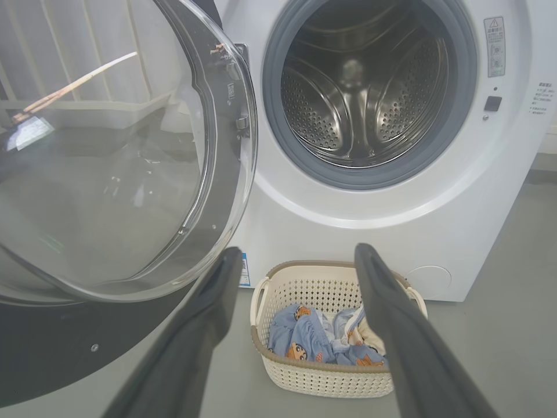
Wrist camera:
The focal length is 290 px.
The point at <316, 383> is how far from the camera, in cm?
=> 45.7
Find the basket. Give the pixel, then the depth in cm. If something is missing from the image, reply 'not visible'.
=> <329, 377>, 44.0 centimeters
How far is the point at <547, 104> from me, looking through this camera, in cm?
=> 38.8
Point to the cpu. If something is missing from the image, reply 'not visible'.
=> not visible
